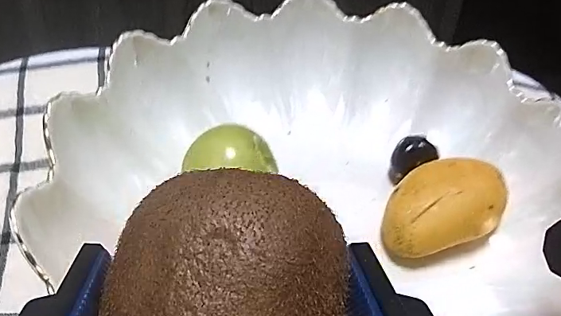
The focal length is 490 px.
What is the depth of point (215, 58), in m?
0.303
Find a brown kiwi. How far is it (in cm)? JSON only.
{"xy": [227, 278], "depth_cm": 8.8}
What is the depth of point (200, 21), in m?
0.294
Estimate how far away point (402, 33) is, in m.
0.298
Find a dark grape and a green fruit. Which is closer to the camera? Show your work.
Dark grape: pixel (413, 149), depth ≈ 25.9 cm
Green fruit: pixel (227, 145), depth ≈ 23.3 cm
Compare the depths: 23.3 < 25.9
Closer: green fruit
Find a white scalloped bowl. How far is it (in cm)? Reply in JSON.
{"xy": [333, 87], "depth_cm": 31.2}
